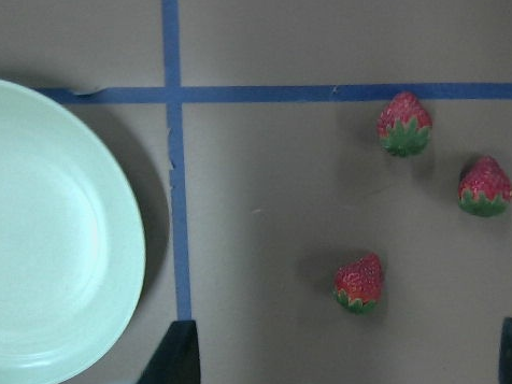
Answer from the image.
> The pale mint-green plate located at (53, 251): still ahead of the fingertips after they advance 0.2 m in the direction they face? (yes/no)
no
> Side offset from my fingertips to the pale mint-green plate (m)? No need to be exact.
0.18 m to the left
